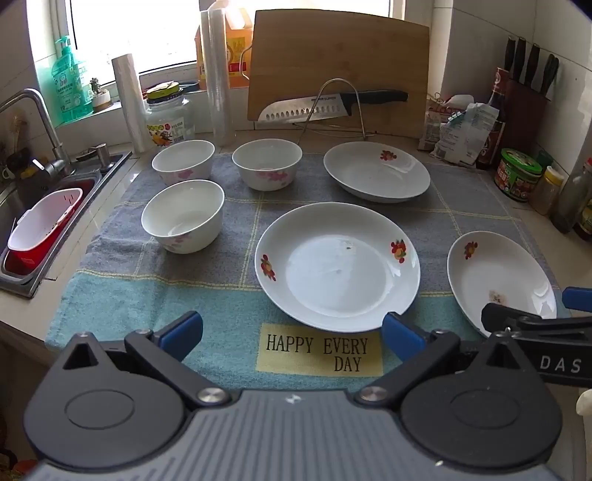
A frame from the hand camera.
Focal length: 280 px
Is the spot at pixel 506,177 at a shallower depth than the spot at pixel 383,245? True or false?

false

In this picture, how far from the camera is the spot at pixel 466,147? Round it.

about 19 inches

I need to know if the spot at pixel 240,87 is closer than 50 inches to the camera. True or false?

true

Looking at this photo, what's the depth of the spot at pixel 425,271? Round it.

about 12 inches

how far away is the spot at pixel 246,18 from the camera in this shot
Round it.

about 17 inches

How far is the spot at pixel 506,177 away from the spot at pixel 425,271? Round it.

about 14 inches

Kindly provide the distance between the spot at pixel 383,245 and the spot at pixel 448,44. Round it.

about 20 inches

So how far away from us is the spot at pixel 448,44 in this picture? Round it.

about 16 inches

